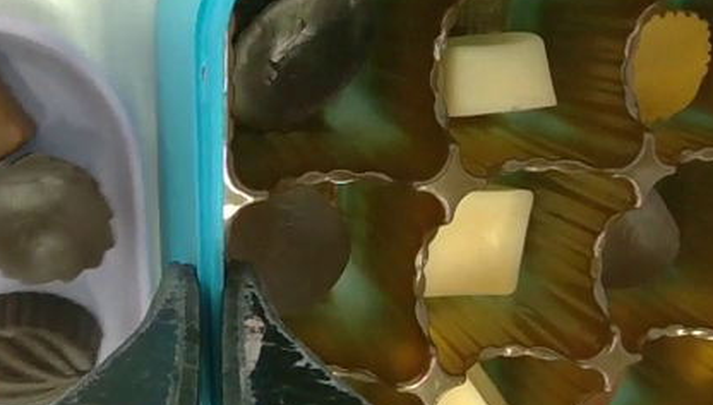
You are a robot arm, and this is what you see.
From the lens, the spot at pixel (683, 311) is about twenty centimetres away.
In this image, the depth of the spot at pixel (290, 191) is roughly sixteen centimetres.
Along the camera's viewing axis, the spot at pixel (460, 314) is nineteen centimetres out.
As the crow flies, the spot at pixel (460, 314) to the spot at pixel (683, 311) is six centimetres.
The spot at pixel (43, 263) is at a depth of fifteen centimetres.
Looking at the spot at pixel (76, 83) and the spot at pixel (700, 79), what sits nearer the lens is the spot at pixel (76, 83).
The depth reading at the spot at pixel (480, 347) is eighteen centimetres.
